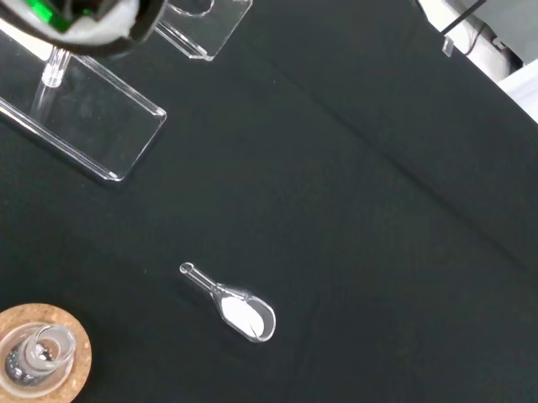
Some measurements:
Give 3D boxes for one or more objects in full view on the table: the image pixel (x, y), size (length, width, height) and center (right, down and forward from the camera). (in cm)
- clear glass scoop: [245, 312], [10.5, 3.1, 1.6], [-3.7, 9.2, 47.7] cm

